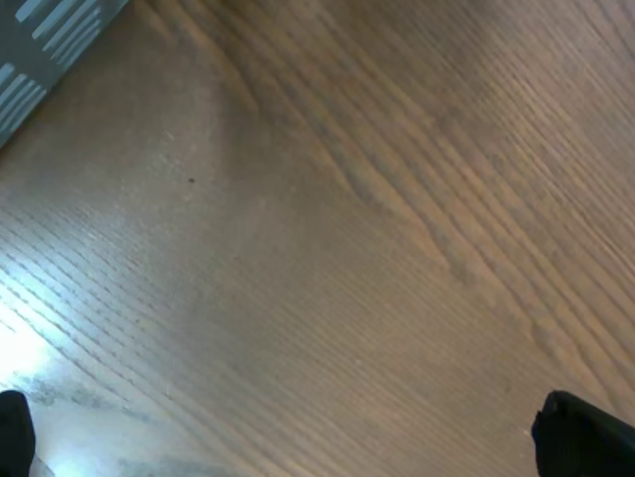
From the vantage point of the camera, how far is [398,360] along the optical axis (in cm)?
34.8

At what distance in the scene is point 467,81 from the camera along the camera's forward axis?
1.109 feet

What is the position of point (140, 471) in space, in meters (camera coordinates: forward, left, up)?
(0.306, 0.107, -0.141)

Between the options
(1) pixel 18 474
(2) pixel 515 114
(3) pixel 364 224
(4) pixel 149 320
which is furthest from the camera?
(2) pixel 515 114

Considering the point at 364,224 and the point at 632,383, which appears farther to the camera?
the point at 632,383

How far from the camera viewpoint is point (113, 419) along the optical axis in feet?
0.975

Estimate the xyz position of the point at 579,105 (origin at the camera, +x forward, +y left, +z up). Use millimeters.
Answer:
(366, -177, 91)

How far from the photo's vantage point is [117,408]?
29.7 cm

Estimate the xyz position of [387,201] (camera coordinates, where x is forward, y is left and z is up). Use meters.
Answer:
(0.331, -0.043, 0.023)

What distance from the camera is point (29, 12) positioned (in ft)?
0.477

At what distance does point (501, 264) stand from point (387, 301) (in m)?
0.086

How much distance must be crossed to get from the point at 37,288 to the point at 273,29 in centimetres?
19.6

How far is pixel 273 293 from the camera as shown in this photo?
31.7cm

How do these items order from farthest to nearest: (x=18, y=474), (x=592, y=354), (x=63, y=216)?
(x=592, y=354) > (x=63, y=216) > (x=18, y=474)

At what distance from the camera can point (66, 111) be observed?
0.882ft

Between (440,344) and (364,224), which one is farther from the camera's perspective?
(440,344)

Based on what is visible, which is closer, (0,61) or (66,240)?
(0,61)

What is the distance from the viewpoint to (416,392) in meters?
0.356

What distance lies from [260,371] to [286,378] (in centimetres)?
1.7

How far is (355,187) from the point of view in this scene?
1.062 feet

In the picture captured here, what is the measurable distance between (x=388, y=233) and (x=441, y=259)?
42 millimetres

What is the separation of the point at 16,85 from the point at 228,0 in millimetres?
138

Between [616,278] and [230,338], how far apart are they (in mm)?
285
